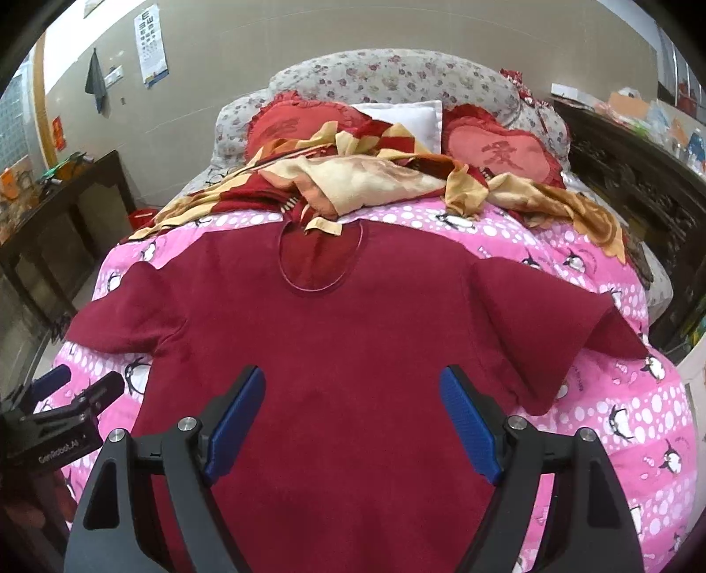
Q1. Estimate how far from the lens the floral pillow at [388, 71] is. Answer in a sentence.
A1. In this image, the depth of the floral pillow at [388, 71] is roughly 64.6 centimetres.

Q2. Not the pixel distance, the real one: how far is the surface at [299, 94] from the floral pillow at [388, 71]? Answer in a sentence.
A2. The surface at [299, 94] and the floral pillow at [388, 71] sit about 30.4 centimetres from each other.

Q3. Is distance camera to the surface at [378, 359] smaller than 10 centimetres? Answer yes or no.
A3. no

